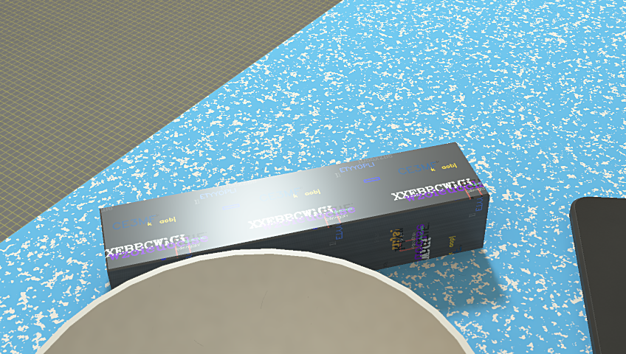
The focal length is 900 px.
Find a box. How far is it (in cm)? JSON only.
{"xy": [311, 214], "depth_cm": 42.9}
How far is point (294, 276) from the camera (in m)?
0.390
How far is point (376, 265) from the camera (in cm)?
44.8
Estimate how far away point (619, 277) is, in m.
0.432
